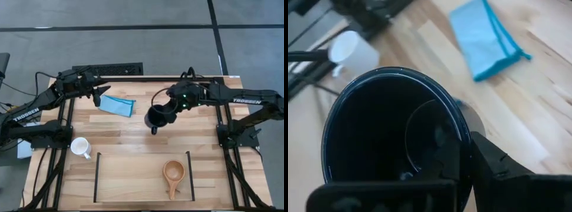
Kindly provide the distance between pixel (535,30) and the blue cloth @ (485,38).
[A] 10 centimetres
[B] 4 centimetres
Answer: A
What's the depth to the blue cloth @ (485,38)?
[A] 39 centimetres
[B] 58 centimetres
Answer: A
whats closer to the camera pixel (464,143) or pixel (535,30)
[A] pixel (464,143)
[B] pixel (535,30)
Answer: A
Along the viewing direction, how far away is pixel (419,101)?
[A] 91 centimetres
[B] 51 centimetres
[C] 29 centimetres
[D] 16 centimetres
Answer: D
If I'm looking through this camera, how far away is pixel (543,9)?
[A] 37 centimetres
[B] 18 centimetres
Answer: A
